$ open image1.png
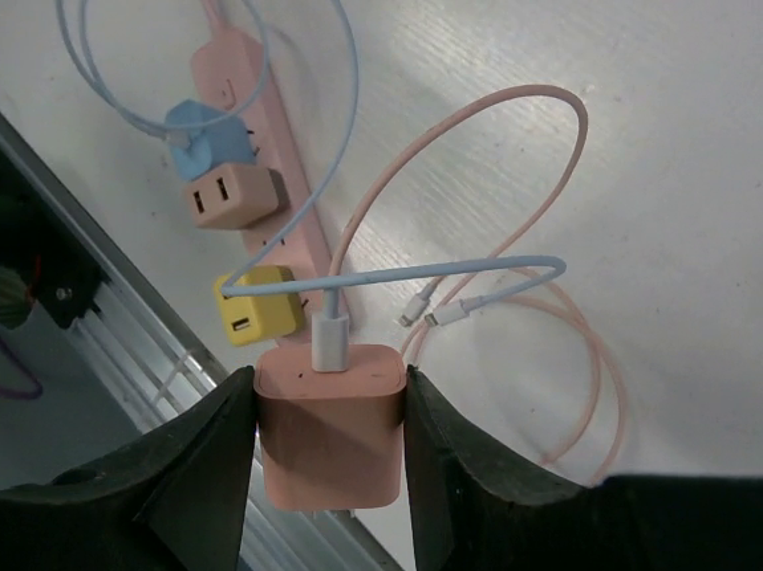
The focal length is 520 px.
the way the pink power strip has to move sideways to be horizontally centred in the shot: right.
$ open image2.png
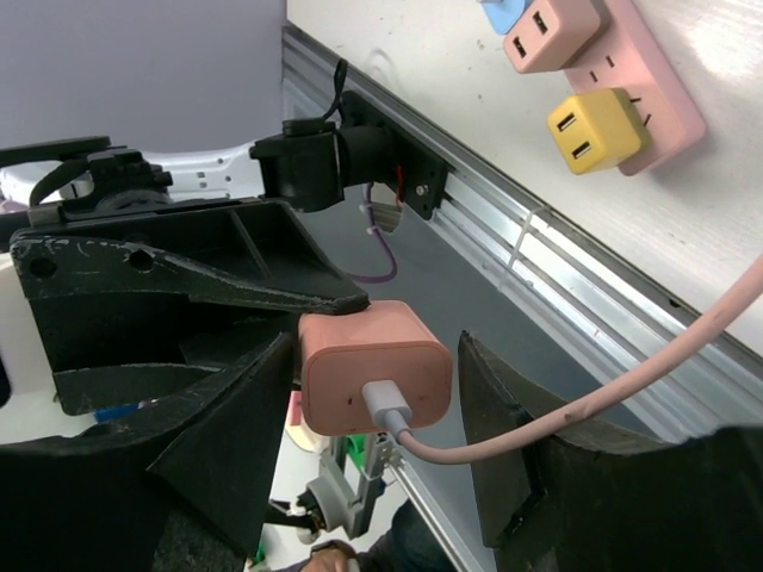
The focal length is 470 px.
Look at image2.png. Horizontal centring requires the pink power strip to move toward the left.
